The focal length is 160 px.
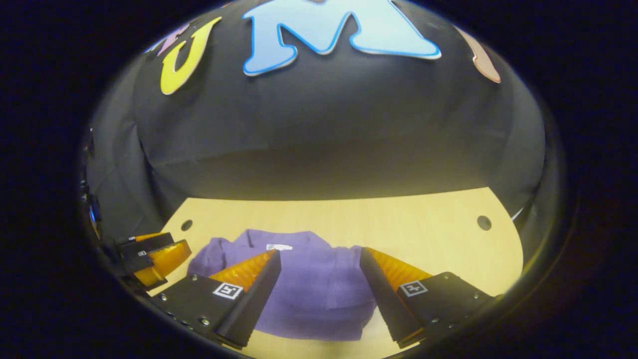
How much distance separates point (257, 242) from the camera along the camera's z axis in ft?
1.026

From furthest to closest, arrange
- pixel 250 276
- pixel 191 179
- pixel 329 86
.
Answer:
pixel 191 179, pixel 329 86, pixel 250 276

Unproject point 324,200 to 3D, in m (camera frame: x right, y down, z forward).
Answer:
(0.012, 0.053, 0.448)

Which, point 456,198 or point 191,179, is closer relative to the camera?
point 456,198

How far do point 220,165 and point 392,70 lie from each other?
0.513 m

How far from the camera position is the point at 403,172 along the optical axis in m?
0.358

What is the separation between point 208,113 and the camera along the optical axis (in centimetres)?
30.3

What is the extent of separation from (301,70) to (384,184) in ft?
1.168

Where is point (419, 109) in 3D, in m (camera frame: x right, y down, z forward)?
(0.202, -0.168, 0.244)

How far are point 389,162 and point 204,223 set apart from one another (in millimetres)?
559

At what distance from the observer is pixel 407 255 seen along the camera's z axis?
9.85 inches

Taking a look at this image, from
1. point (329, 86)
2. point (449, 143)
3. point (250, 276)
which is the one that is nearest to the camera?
point (250, 276)

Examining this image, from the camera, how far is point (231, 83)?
0.832 ft

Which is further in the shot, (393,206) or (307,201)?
(307,201)

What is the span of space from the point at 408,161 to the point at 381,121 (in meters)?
0.130

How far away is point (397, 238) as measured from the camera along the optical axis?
0.953 feet

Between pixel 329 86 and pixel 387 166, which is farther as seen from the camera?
pixel 387 166

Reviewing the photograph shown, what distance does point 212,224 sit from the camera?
383mm

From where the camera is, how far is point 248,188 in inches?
18.02

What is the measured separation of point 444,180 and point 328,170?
0.337m

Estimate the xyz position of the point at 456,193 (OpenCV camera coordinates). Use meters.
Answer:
(0.409, 0.034, 0.348)

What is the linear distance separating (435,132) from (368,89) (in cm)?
18.4

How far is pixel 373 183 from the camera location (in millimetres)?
393
